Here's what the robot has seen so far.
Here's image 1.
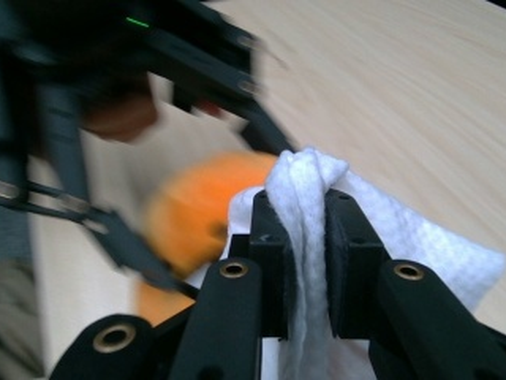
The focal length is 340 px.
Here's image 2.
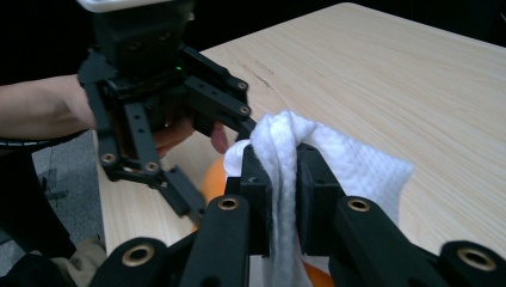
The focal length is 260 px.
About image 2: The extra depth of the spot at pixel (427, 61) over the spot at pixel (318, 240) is 32.1 cm.
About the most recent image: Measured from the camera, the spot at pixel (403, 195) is 24.2 cm away.
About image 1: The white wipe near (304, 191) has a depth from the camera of 9.1 cm.
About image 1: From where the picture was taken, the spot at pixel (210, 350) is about 4.8 cm away.
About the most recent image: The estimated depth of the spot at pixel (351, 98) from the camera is 35.6 cm.
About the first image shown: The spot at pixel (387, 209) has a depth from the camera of 10.9 cm.
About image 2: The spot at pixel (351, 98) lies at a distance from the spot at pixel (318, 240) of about 31.8 cm.
